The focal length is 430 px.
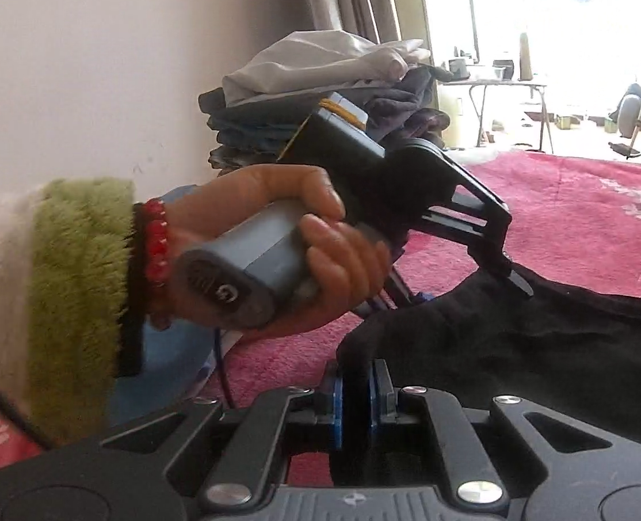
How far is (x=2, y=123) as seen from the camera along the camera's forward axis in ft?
2.508

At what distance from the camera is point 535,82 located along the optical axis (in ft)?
5.343

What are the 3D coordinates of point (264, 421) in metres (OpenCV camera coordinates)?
(-0.011, 0.031, 0.081)

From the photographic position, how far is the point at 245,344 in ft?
1.067

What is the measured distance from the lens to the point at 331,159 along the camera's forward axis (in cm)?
25.2

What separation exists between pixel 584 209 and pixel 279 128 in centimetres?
35.9

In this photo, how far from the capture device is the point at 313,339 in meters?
0.321

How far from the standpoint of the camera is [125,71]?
3.319 ft

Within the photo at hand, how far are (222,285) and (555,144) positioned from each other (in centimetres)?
243.8

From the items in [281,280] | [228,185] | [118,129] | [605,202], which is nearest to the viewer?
[281,280]

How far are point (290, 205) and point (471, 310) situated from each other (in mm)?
154

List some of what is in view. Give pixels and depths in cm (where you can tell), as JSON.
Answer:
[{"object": "blanket", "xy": [618, 218], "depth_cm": 39.1}, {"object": "garment", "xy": [618, 362], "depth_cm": 22.7}, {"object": "red bead bracelet", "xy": [157, 247]}]

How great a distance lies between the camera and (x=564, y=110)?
7.433 ft

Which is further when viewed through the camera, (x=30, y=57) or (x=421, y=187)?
(x=30, y=57)

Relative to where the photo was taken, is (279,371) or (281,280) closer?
(281,280)

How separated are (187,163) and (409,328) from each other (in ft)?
3.709

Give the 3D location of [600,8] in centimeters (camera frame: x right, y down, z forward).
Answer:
(164.7, -155.4, 187.0)

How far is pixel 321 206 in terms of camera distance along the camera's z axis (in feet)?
0.699
